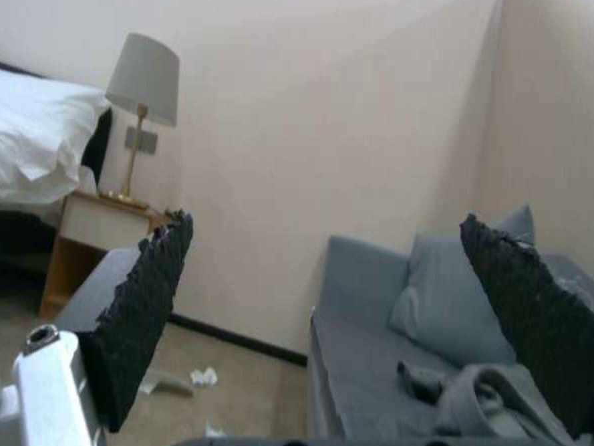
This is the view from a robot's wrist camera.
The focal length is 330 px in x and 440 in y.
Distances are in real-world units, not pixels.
Input: How far does point [568, 233] sit from point [383, 410]? Reply in plain English.
Output: The direct distance between point [383, 410] and point [568, 233] works out to 1.003 m.
Input: More than 0.06 m between the camera and point [172, 248]?
Output: Yes.
Input: Point [568, 233] and point [208, 17]: which is further from the camera? Reply in plain English.
Output: Given point [568, 233] and point [208, 17], the farther one from the lens is point [208, 17].
